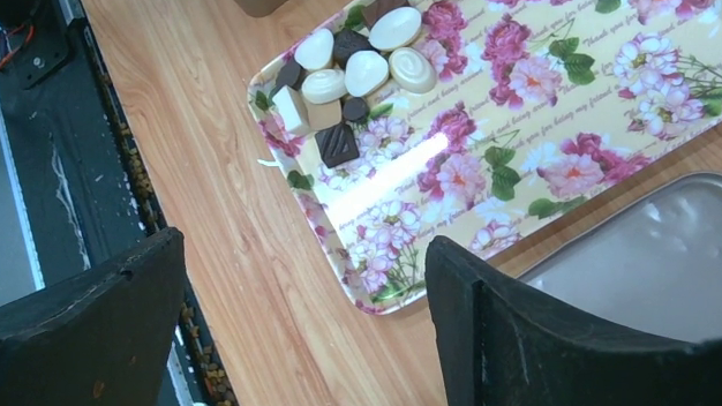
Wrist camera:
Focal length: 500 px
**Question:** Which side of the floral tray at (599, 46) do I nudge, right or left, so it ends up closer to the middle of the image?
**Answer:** Right

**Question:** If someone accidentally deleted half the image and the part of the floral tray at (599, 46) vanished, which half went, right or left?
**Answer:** Right

